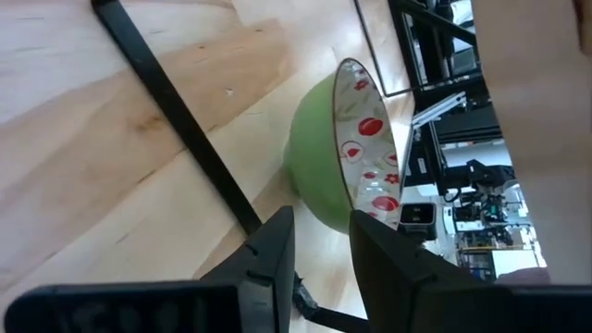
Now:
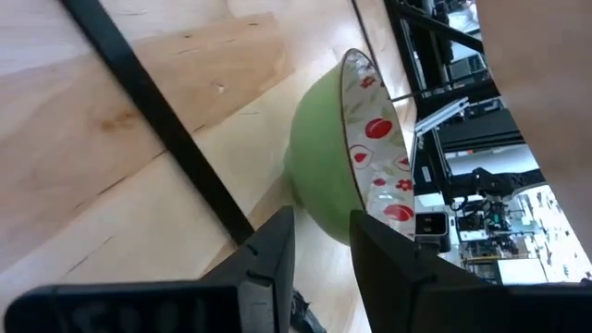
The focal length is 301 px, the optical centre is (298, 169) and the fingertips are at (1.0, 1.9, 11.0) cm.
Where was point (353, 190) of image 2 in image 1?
[341, 184]
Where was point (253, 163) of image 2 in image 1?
[257, 157]
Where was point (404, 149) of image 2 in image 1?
[393, 145]
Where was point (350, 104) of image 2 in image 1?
[344, 105]
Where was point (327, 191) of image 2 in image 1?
[320, 183]
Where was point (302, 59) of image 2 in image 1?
[304, 60]
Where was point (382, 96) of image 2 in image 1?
[374, 98]
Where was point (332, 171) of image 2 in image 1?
[324, 166]
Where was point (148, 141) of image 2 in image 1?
[171, 140]
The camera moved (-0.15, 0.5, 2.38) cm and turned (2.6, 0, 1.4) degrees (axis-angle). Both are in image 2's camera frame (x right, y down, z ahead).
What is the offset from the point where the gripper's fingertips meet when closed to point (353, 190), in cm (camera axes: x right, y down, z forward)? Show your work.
Same point in image 1: (341, 184)
Lens distortion: small
Corrected for the turn = (341, 184) rotated by (-2.6, 0, -1.4) degrees = (342, 197)
Parallax in x = 342 - 353 = -11 px
Pixels from centre = 342 - 298 = 44 px
Depth = (focal length * move right - pixels from centre * move ahead) / parallax = (301 * (-0.15) - 44 * 2.38) / (-11) = (-45.15 - 104.72) / (-11) = -149.87 / (-11) = 13.6 cm
Right of the camera = (x - centre x) * depth / focal length = (353 - 298) * 13.6 / 301 = 2.5 cm
Down from the camera = (y - centre y) * depth / focal length = (190 - 169) * 13.6 / 301 = 0.9 cm
Offset = (right, down, depth) - fingertips = (2.5, 0.9, 13.6) - (1.0, 1.9, 11.0) = (1.5, -1.0, 2.6) cm
Is that point where the fingertips would close? no
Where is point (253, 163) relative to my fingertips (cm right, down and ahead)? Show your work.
Same point in image 1: (257, 157)
Lens distortion: small
Corrected for the turn = (257, 157) rotated by (-2.6, 0, -1.4) degrees = (257, 172)
Parallax in y = 172 - 163 = 9 px, too small to triangulate
Depth ≈ 15.8 cm
Right of the camera = (x - centre x) * depth / focal length = (253 - 298) * 15.8 / 301 = -2.4 cm
Down from the camera = (y - centre y) * depth / focal length = (163 - 169) * 15.8 / 301 = -0.3 cm
Offset = (right, down, depth) - fingertips = (-2.4, -0.3, 15.8) - (1.0, 1.9, 11.0) = (-3.4, -2.2, 4.8) cm
Is that point where the fingertips would close? no
